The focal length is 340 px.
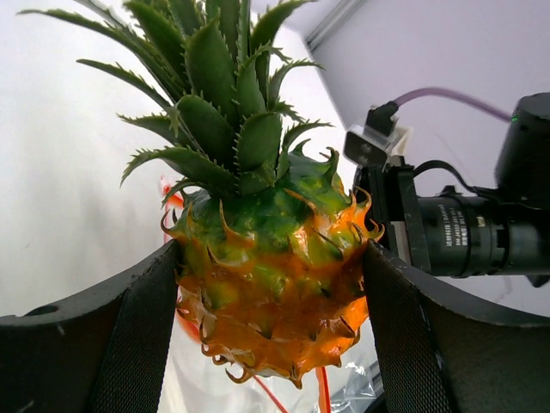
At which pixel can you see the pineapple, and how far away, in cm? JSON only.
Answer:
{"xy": [268, 275], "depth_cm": 11.2}

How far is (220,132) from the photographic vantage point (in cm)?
10.7

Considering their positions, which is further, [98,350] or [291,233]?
[291,233]

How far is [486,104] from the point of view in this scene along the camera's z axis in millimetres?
609

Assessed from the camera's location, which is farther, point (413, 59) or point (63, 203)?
point (413, 59)

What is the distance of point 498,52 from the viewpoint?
0.593 metres

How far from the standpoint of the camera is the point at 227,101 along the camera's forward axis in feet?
0.342

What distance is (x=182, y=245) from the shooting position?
13.4 cm

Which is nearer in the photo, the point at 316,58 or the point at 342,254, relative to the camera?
the point at 342,254

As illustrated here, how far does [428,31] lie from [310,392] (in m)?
0.693

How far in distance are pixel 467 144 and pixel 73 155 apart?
648 millimetres

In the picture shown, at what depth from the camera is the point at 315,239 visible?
11.6cm

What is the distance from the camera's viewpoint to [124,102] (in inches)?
15.46

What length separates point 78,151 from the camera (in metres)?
0.329

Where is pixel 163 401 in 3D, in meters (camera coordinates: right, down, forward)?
(-0.096, 0.168, 0.280)

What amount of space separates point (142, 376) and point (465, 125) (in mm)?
701

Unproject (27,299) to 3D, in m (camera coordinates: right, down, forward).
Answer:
(-0.189, 0.073, 0.252)

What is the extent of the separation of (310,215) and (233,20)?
6.5 centimetres
